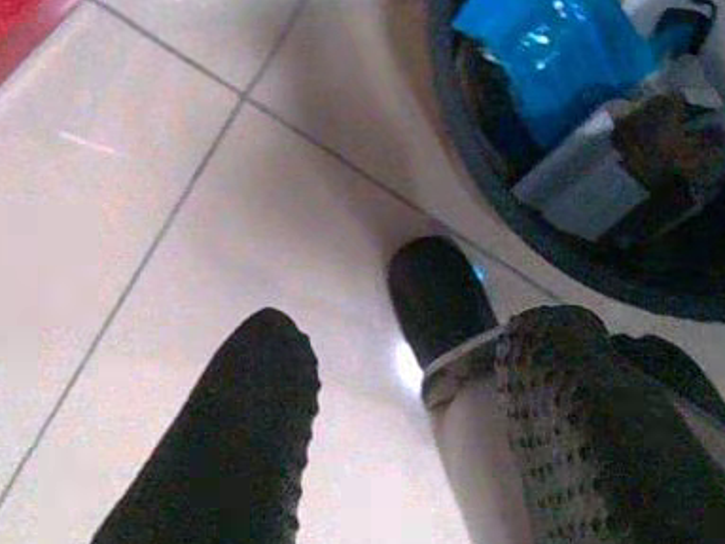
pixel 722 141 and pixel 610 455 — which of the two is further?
pixel 722 141

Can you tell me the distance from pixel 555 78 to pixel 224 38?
0.827 feet

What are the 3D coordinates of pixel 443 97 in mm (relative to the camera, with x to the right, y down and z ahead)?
(38, -81, 366)

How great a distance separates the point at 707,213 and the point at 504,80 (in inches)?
6.16

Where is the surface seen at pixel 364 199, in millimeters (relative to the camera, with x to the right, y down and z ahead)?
(1, -53, 575)

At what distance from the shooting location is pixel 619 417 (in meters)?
0.073

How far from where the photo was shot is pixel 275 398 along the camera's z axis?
0.080 meters

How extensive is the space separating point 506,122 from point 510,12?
0.086 m

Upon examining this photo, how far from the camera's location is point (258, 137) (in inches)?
22.67

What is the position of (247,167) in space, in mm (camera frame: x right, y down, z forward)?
(-86, -77, 578)

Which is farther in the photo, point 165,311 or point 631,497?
point 165,311

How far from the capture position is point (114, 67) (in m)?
0.568

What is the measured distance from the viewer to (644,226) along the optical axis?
481 mm

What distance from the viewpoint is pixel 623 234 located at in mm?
491

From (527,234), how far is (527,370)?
0.278 metres

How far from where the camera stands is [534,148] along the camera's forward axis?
1.605 ft

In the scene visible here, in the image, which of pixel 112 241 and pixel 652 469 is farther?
pixel 112 241

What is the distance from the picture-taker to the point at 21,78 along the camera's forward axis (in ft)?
1.853

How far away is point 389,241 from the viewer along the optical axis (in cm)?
57.7

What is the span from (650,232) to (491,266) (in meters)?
0.115
